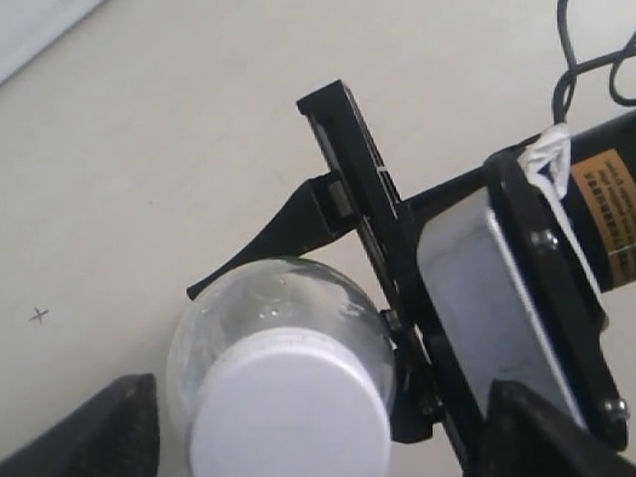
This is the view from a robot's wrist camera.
### Sideways, where's the white bottle cap compared to the fingertips in inches?
0.3 to the left

### Looking at this photo, what's the depth of the white bottle cap in inches? Just the number.
4.1

